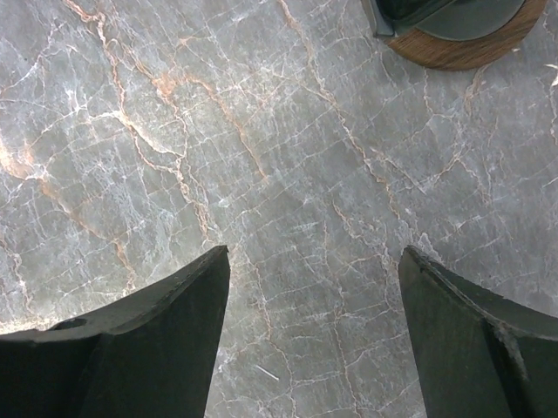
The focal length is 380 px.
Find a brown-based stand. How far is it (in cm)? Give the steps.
Location: (454, 56)
Opposite edges: (405, 58), (534, 25)
Apparent size = √((534 - 405)² + (58 - 25)²) = 133 px
Actual size ≈ 6.5 cm
Depth = focal length × actual size / apparent size = 380 × 6.5 / 133 = 18.6 cm
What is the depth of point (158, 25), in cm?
18.6
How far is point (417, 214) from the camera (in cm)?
19.4
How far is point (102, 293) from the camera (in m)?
0.195
